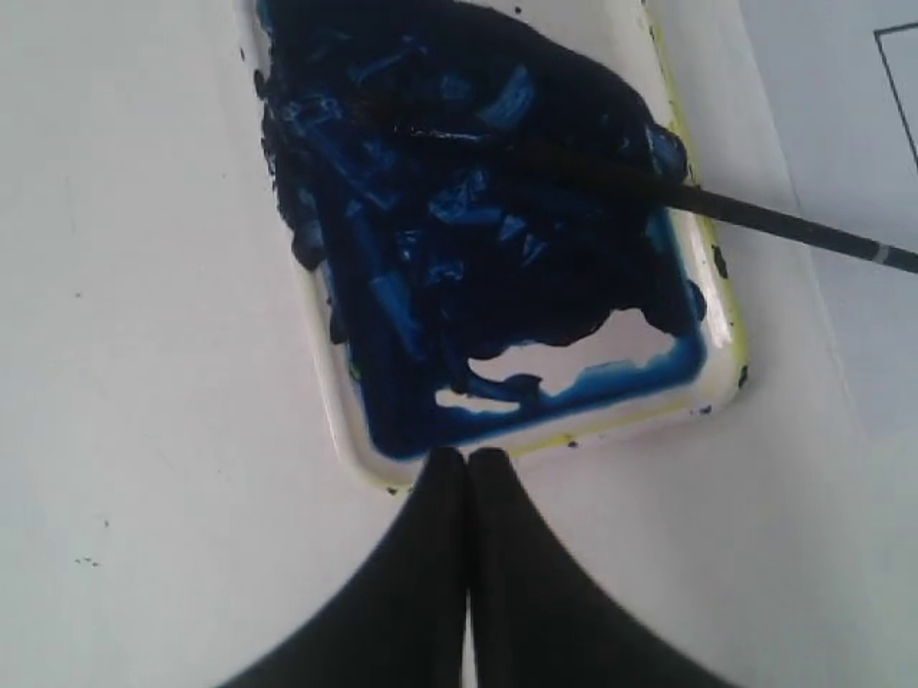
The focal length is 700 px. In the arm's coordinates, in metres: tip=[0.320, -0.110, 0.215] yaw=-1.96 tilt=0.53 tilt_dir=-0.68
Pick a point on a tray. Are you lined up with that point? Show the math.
Tray: at (333, 416)
Going straight down, the gripper lands at: (389, 448)
Error right in the image ~ -0.025 m
Error up in the image ~ 0.014 m
Image right, in the arm's axes = (cos(yaw), sin(yaw)) = (cos(-1.96), sin(-1.96)) = (-0.379, -0.925)
Image up, in the arm's axes = (-sin(yaw), cos(yaw)) = (0.925, -0.379)
Move = error right * image right + error up * image up = -0.025 * (-0.379, -0.925) + 0.014 * (0.925, -0.379) = (0.022, 0.018) m
New position = tip + move = (0.320, -0.110) + (0.022, 0.018) = (0.342, -0.092) m
Distance to move = sqrt(0.022**2 + 0.018**2) = 0.028 m
Lined up (within 0.02 m)? 0.028 >= 0.02, so no
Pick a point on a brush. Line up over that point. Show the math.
Brush: at (775, 221)
Going straight down, the gripper lands at: (389, 448)
Error right in the image ~ 0.177 m
Error up in the image ~ 0.105 m
Image right, in the arm's axes = (cos(yaw), sin(yaw)) = (cos(-1.96), sin(-1.96)) = (-0.379, -0.925)
Image up, in the arm's axes = (-sin(yaw), cos(yaw)) = (0.925, -0.379)
Move = error right * image right + error up * image up = 0.177 * (-0.379, -0.925) + 0.105 * (0.925, -0.379) = (0.030, -0.204) m
New position = tip + move = (0.320, -0.110) + (0.030, -0.204) = (0.350, -0.314) m
Distance to move = sqrt(0.030**2 + (-0.204)**2) = 0.206 m
Already lined up (within 0.02 m)? 0.206 >= 0.02, so no
